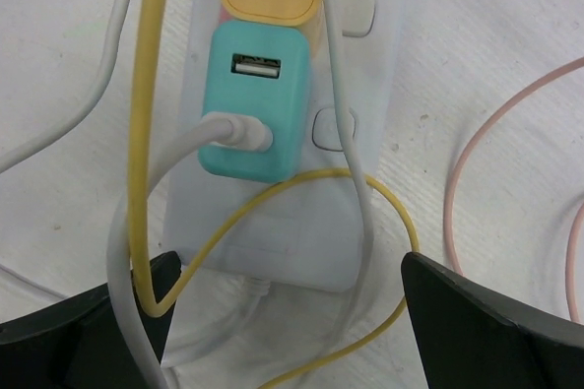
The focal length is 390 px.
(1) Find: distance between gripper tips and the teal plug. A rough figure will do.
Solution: It's 7 centimetres.
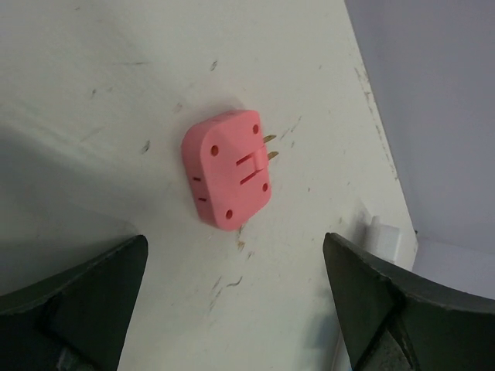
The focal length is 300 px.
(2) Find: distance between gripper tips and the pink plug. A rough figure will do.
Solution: It's 5 centimetres.
